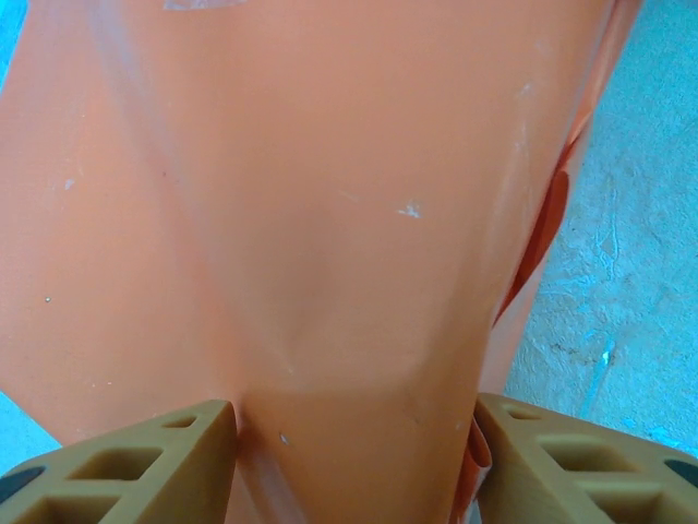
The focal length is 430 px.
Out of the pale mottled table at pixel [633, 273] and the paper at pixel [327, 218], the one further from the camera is the pale mottled table.
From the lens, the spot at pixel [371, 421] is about 7.0 centimeters away.
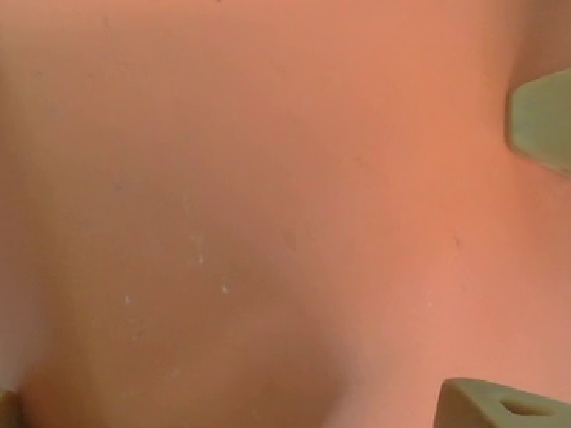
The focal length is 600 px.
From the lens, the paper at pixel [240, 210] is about 8.8 centimeters away.
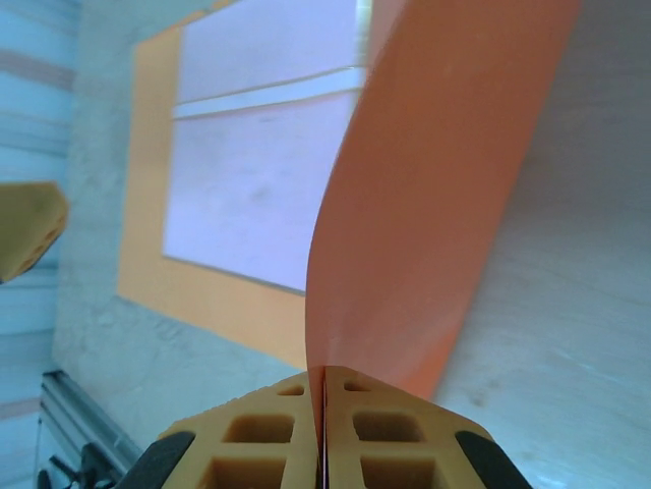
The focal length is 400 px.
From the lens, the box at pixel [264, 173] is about 19.4 centimeters away.
